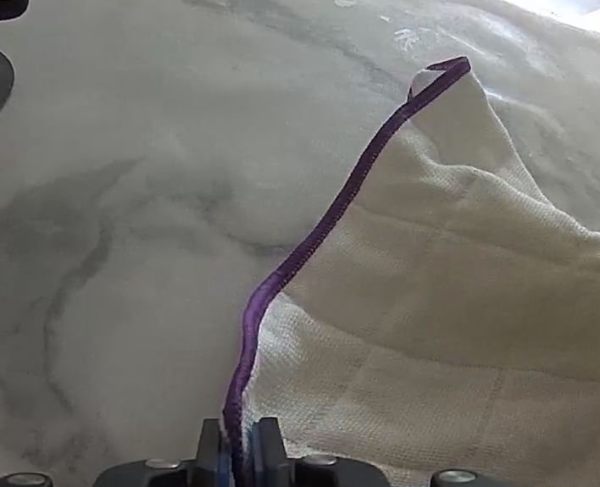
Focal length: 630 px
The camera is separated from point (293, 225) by 24.1 cm.
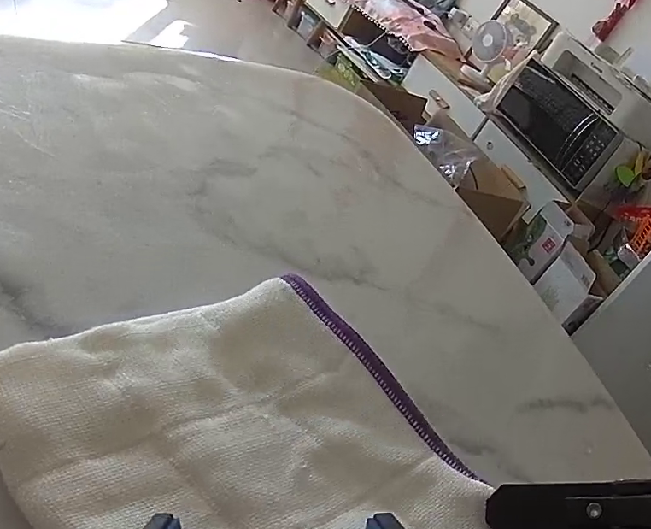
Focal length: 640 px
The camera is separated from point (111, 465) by 16.8 cm.
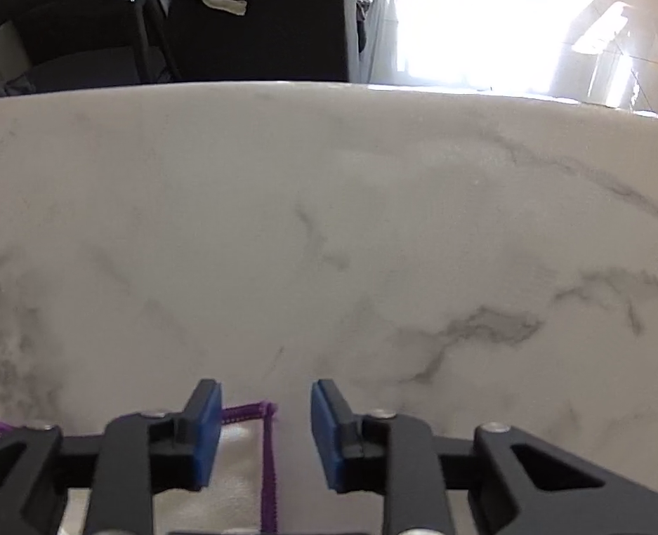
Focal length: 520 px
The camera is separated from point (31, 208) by 25.7 cm.
